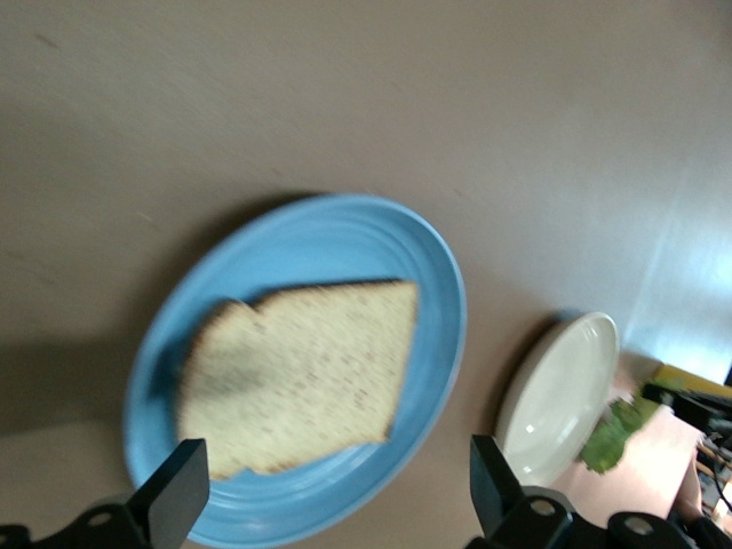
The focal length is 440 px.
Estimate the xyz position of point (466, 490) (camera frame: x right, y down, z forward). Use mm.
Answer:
(93, 203, 425)

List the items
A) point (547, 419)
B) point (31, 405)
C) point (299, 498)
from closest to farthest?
point (31, 405) < point (299, 498) < point (547, 419)

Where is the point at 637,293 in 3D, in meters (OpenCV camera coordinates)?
(0.338, 0.018, 0.555)

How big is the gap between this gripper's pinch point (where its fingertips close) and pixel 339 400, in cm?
9.9

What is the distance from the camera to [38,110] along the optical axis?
152 millimetres

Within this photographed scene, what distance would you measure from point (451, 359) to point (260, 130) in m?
0.19

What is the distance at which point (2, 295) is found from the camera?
6.33 inches

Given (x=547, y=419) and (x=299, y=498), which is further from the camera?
(x=547, y=419)

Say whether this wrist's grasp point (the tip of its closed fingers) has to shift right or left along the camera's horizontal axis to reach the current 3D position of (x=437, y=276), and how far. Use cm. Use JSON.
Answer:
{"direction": "right", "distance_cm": 5.3}

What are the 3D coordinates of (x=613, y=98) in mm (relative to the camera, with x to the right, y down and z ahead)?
(212, -157, 382)

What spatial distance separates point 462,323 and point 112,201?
21.2 cm

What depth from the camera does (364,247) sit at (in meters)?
0.25

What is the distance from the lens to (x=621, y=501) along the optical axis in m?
0.83

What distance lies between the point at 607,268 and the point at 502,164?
9.45 inches

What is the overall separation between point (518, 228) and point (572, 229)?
0.284 feet

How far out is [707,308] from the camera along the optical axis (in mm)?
797

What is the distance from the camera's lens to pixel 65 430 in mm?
188

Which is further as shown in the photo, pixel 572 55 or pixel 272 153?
pixel 572 55

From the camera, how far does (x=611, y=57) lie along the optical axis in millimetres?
361

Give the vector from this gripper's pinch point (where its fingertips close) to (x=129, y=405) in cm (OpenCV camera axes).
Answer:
(-8.8, -1.1, 1.6)

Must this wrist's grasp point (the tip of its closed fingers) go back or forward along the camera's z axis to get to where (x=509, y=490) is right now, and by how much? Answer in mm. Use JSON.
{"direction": "back", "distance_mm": 50}

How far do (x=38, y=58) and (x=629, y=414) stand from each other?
718 millimetres

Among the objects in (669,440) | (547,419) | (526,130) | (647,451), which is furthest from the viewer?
(669,440)

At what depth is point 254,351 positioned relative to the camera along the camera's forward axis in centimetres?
21.6

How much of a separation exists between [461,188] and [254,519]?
237 mm

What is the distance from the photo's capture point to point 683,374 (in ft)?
2.26

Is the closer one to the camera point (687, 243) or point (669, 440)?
point (687, 243)
